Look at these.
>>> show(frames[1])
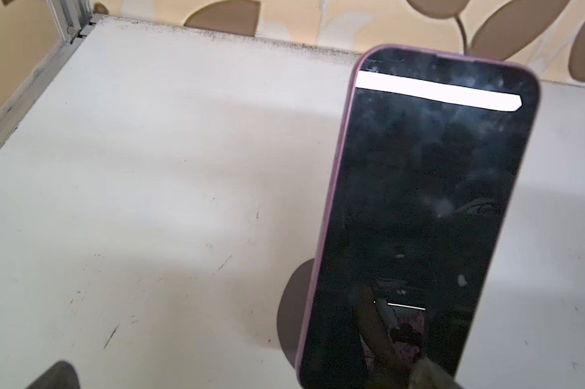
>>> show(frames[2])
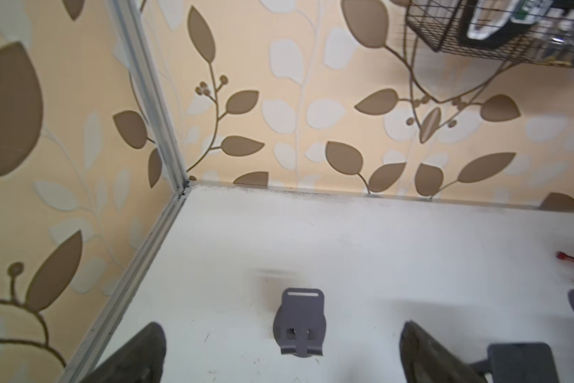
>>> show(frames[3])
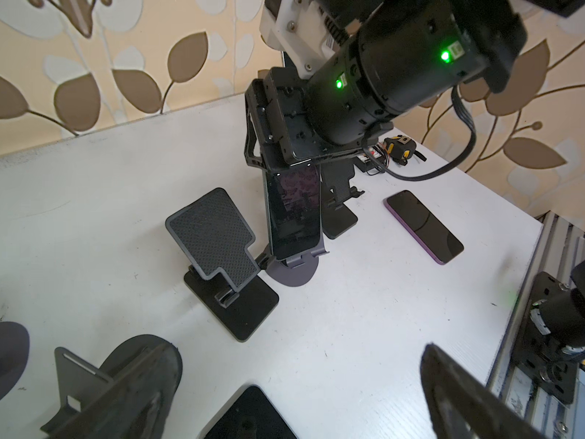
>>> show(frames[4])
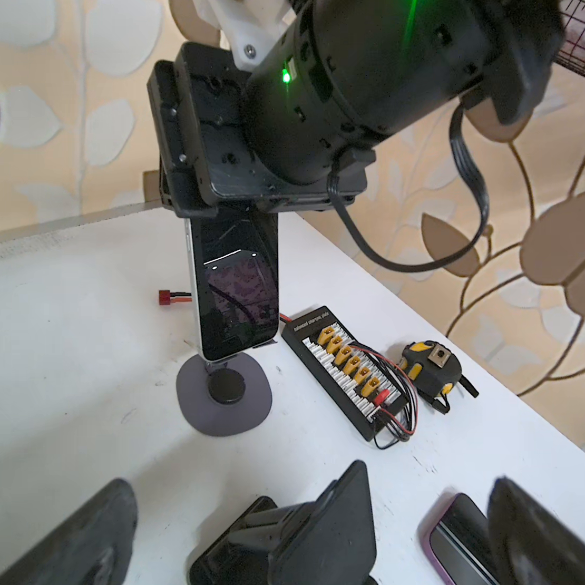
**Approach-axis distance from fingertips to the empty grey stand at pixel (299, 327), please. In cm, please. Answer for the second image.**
15.5 cm forward.

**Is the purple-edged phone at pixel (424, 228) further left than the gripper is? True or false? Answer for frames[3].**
false

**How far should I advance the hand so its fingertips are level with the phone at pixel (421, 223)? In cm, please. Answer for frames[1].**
Estimated 5.6 cm.

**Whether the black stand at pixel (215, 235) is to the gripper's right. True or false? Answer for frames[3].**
false

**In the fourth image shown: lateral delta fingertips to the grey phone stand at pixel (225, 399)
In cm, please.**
Just about 7.4 cm to the left.

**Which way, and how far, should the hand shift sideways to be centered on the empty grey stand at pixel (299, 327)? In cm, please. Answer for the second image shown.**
2.4 cm to the right or so.

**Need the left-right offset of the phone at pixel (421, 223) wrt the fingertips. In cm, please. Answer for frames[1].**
About 7.4 cm to the right.

